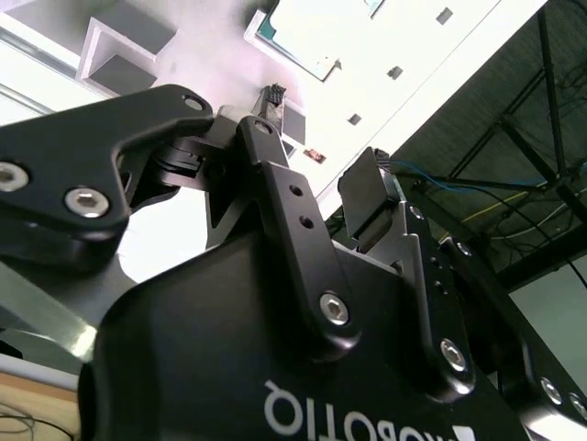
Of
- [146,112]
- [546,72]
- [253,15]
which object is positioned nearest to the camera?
[146,112]

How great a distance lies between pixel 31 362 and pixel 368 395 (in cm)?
109.1

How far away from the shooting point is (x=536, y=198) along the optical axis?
132.2 centimetres

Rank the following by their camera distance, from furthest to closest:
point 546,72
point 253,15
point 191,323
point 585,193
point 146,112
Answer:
point 585,193, point 546,72, point 253,15, point 146,112, point 191,323

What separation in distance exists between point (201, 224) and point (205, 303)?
265mm

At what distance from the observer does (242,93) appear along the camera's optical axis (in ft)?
0.790

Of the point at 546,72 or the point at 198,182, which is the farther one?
the point at 546,72

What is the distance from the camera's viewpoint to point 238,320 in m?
0.067

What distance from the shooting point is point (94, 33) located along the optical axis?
0.586 feet

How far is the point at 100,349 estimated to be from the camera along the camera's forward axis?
2.15 inches

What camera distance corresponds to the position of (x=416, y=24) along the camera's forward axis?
21.3cm

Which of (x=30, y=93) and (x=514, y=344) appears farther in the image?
(x=30, y=93)

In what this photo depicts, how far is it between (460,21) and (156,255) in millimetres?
307

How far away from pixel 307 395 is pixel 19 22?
0.272m

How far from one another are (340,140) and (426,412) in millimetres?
217

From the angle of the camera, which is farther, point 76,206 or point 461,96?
point 461,96

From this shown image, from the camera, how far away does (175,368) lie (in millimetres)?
56

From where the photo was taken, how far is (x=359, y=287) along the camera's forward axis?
89 mm

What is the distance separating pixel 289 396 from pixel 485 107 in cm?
122.1

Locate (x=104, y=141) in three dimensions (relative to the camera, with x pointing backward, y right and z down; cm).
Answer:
(-7.8, -4.0, -1.7)

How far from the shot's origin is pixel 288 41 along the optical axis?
20.4 cm

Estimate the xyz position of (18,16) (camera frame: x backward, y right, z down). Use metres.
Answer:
(-0.215, -0.163, -0.121)

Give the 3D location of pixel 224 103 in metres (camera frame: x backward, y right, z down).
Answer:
(-0.245, -0.045, -0.078)
